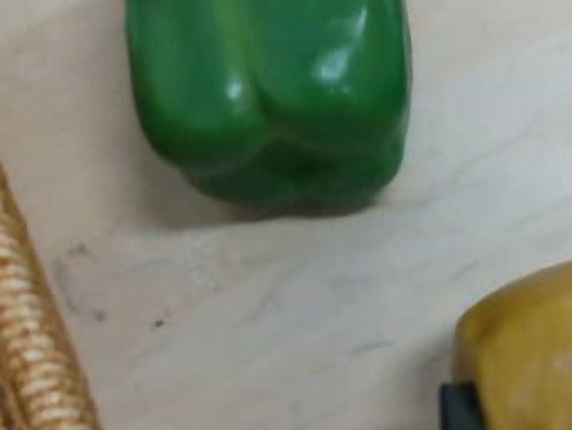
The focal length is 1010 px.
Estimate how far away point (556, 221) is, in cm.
25.3
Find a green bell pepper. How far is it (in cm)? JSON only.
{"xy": [270, 32], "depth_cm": 21.1}
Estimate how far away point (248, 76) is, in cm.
21.1
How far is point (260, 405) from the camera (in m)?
0.244
